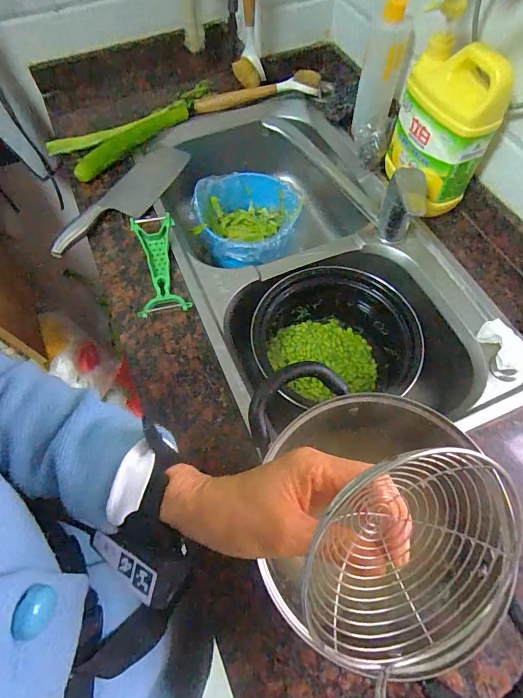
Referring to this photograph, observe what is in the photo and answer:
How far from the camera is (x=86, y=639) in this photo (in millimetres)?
300

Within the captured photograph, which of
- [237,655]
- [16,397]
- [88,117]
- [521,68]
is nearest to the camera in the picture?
[16,397]

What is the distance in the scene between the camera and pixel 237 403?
0.505m

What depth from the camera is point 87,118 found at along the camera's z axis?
2.927 feet

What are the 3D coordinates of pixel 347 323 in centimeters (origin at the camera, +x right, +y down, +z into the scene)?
(14.6, -4.4, 66.8)

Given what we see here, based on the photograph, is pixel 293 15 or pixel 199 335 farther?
pixel 293 15

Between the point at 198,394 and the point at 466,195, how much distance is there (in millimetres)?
527

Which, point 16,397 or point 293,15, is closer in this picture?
point 16,397

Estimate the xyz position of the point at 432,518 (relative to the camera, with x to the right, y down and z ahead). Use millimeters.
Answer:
(88, 87, 202)

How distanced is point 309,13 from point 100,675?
106.4 centimetres

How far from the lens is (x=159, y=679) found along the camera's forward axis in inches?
15.30

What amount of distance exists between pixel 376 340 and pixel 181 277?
0.335m

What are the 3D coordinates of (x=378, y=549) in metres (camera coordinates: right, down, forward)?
(0.061, 0.104, 0.203)

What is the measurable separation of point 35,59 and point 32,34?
0.138 feet

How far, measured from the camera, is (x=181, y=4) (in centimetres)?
87.2

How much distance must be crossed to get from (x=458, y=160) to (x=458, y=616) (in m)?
0.556

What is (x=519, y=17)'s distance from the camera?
49.2 cm

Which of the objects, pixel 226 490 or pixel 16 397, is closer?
pixel 226 490

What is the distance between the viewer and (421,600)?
7.79 inches

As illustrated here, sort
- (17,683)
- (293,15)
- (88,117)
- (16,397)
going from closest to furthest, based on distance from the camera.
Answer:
(17,683), (16,397), (293,15), (88,117)

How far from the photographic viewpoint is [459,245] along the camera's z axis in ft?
2.121

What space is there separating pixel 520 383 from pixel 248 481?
44.5 cm

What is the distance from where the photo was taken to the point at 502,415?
489 millimetres
